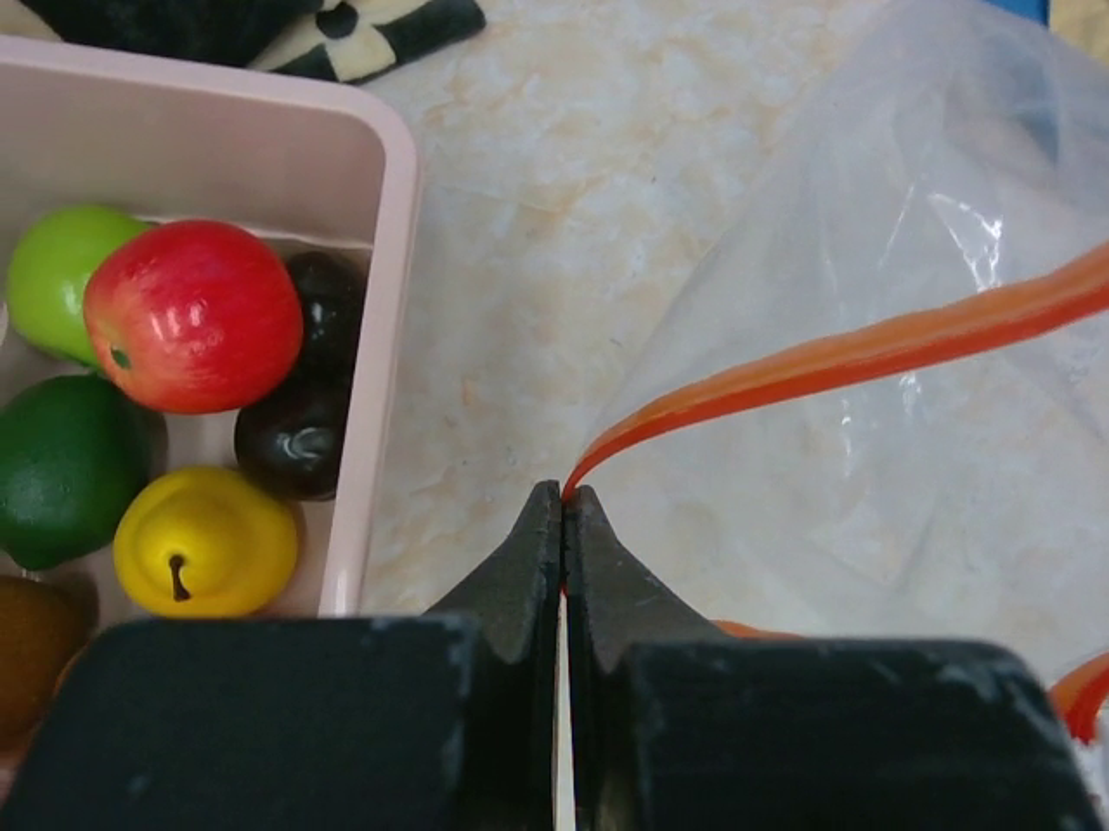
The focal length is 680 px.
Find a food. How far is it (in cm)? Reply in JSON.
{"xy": [205, 544], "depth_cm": 26.8}
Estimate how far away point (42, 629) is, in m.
0.294
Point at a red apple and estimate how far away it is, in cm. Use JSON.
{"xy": [194, 321], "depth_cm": 25.5}
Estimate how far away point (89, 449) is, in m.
0.299
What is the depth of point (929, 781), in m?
0.029
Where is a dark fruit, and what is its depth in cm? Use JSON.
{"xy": [290, 433], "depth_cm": 30.7}
